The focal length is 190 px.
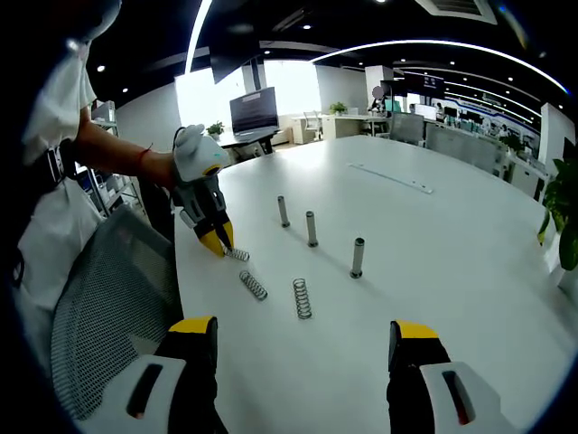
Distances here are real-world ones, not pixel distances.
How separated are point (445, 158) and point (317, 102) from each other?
4.793 m

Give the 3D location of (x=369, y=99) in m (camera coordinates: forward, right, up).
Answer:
(4.481, 2.140, 3.920)

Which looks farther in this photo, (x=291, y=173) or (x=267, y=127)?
(x=267, y=127)

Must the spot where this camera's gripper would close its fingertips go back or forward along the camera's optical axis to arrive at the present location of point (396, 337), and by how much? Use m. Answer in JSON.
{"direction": "back", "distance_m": 0.041}

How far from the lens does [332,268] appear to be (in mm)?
261

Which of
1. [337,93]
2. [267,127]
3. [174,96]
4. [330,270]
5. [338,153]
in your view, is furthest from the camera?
[337,93]

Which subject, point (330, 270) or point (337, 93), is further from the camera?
point (337, 93)

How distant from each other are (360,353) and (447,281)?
16.2 centimetres

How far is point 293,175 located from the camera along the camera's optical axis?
57.2cm

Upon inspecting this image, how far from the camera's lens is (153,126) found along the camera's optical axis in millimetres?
2652

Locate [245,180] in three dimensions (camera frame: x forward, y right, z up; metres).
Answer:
(0.601, -0.176, 0.166)

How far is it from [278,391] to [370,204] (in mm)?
370

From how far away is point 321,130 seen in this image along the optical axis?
3.968 metres

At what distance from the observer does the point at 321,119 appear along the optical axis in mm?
3683

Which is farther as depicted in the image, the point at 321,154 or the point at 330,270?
the point at 321,154

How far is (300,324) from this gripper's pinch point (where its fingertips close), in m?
0.085

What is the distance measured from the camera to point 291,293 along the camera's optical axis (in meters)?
0.235

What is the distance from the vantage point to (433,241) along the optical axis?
0.271 metres

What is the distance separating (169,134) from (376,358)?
4.494 m

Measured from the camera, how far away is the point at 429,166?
569mm

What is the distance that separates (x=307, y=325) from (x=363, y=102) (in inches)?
259.43

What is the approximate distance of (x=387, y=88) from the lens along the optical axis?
2.692 m

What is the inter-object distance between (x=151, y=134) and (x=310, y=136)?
3.690 m

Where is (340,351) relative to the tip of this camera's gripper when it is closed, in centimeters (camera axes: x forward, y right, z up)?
(4.0, 4.0, -6.2)

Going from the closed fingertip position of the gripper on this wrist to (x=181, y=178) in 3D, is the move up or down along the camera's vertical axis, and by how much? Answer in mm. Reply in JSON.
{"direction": "up", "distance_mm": 132}

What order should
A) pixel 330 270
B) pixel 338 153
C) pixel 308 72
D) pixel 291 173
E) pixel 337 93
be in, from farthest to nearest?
pixel 337 93 > pixel 308 72 > pixel 338 153 > pixel 291 173 > pixel 330 270

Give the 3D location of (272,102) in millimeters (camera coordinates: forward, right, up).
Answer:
(810, -133, 650)
